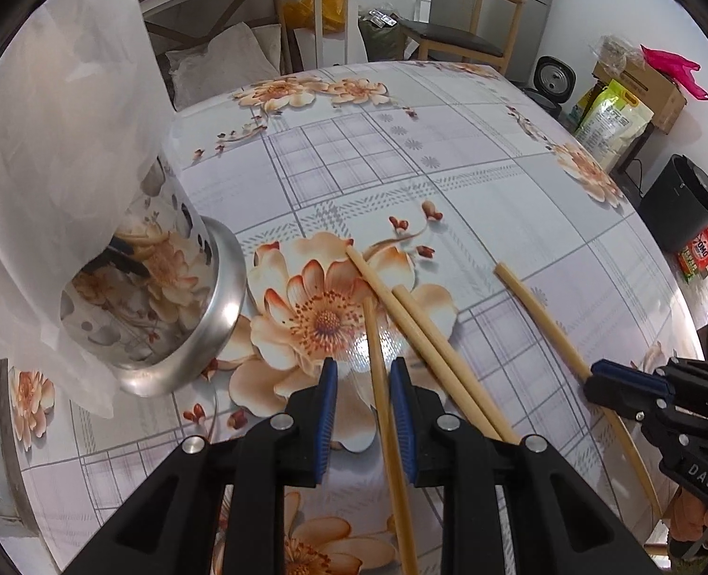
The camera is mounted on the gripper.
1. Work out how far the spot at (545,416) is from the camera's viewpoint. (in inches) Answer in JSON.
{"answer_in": 4.4}
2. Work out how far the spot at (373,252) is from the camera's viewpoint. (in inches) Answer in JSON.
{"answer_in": 6.2}
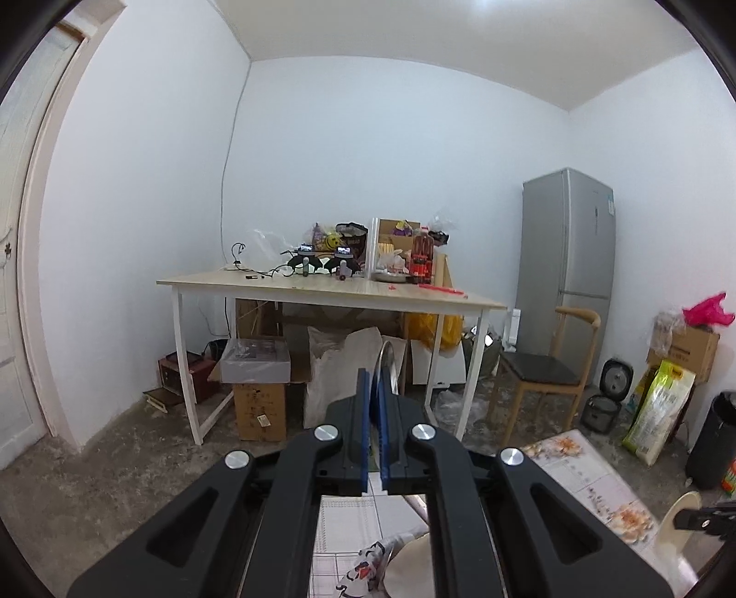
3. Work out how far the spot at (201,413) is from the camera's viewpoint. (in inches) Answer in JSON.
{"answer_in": 46.0}
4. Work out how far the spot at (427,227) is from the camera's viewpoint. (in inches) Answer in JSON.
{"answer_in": 71.5}
